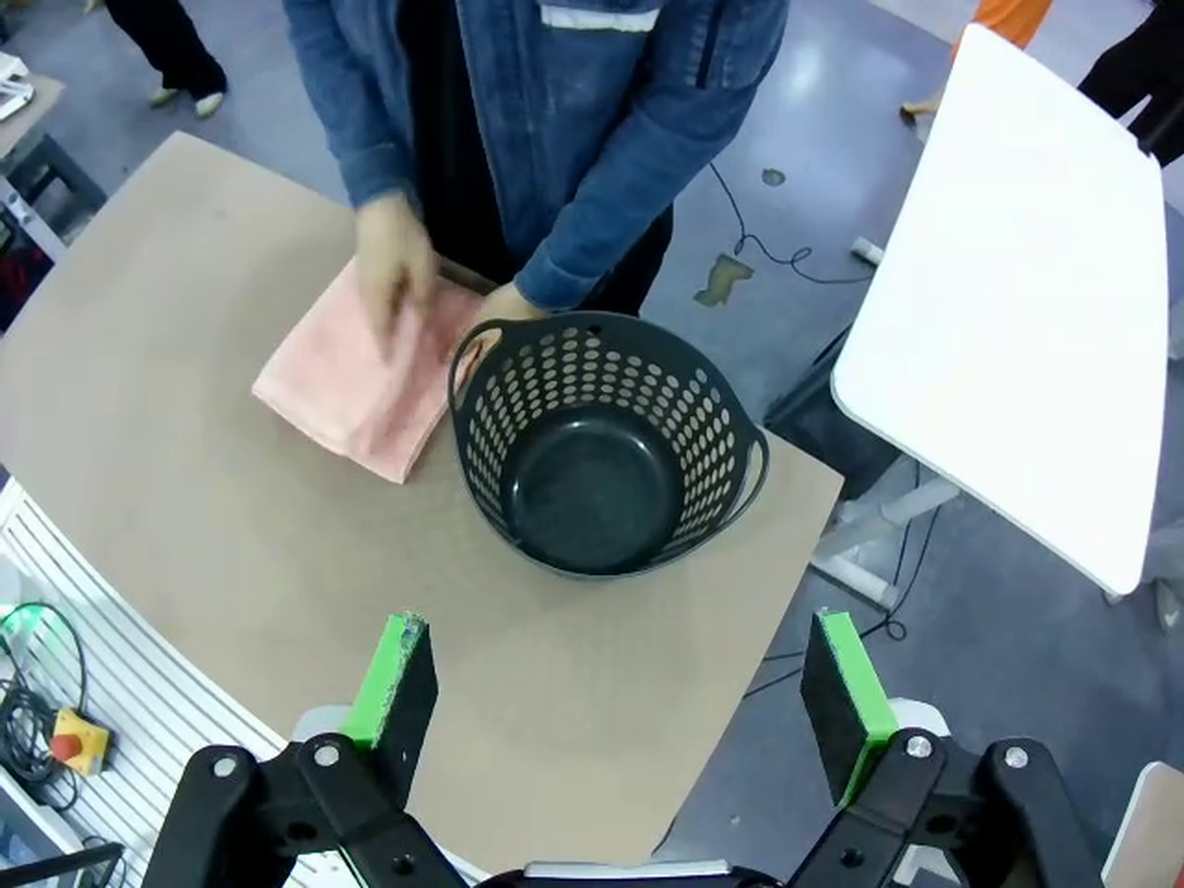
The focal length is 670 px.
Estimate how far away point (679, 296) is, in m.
1.86
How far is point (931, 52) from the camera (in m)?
2.44
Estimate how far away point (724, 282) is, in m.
1.89
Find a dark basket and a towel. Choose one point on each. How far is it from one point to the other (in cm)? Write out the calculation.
Dark basket: at (605, 439), depth ~ 76.3 cm
Towel: at (372, 407), depth ~ 69.9 cm
Offset across the image ~ 25.6 cm
Depth offset = 76.3 - 69.9 = 6.4 cm
Distance = sqrt(offset across the image**2 + depth offset**2) = sqrt(25.6**2 + 6.4**2) = 26.4 cm
